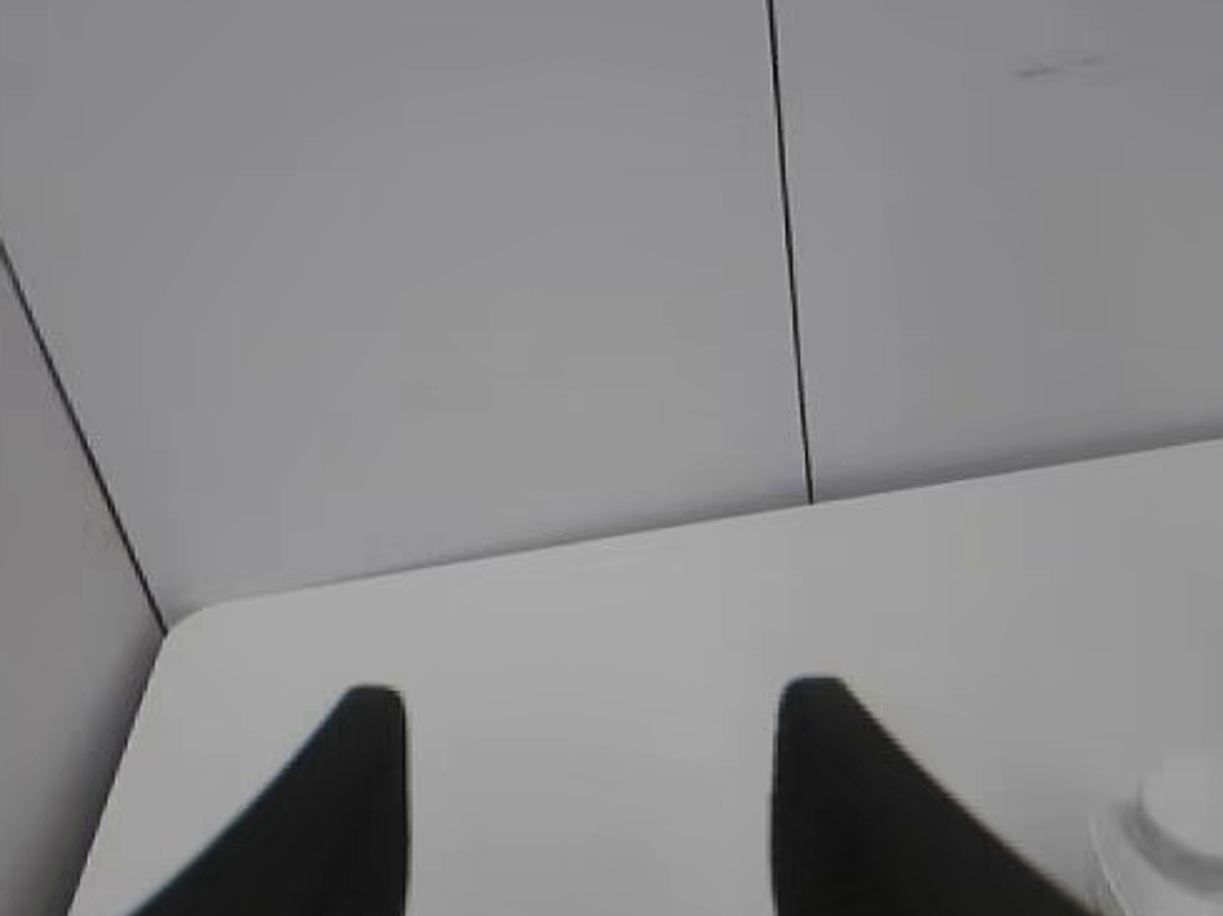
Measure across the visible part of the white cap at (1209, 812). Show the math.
Physical size ≈ 3.7 cm
Opposite edges: (1209, 759), (1209, 887)
Apparent size = 887 - 759 = 128 px
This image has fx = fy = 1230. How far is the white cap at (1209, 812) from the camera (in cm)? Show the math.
Depth = focal length * physical size / apparent size = 1230 * 3.7 / 128 = 35.6 cm
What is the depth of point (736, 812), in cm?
53.6
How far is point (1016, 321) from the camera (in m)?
0.66
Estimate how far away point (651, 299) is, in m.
0.65
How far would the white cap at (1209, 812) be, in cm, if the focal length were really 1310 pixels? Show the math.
Depth = focal length * physical size / apparent size = 1310 * 3.7 / 128 = 37.9 cm
